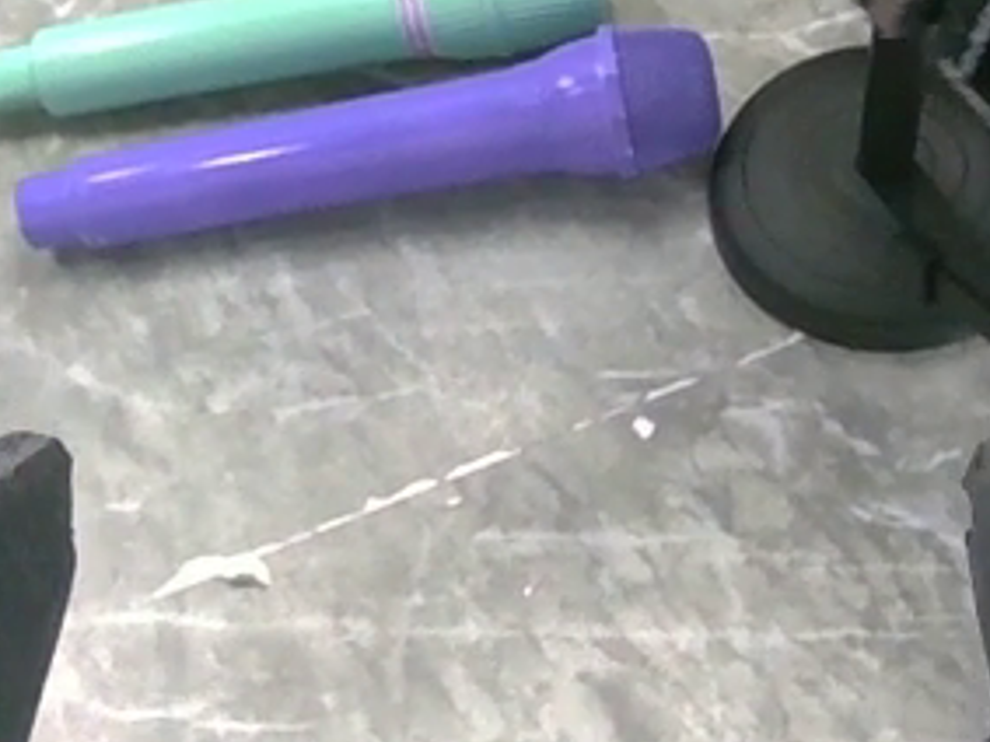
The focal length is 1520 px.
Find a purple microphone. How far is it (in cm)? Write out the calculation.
Pixel: (599, 113)
Edges: (36, 246), (712, 80)
Size in the image = sqrt((712 - 36)**2 + (246 - 80)**2) = 696 px
Actual size ~ 23.0 cm
Depth = focal length * actual size / size in the image = 1520 * 23.0 / 696 = 50.2 cm
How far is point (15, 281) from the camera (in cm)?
51.8
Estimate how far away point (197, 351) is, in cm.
49.5
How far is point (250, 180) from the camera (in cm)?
49.3
